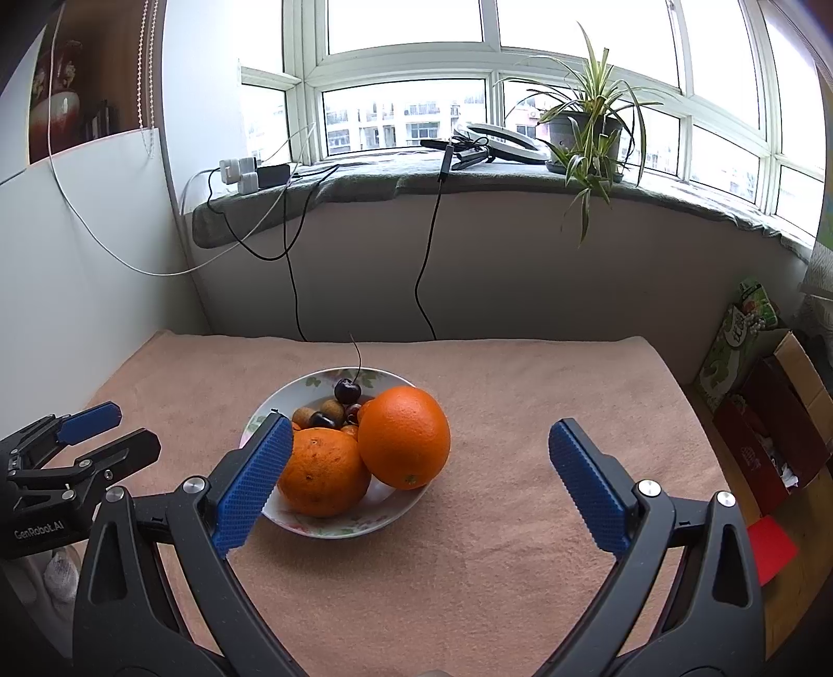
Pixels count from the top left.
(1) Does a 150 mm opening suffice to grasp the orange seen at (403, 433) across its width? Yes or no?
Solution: Yes.
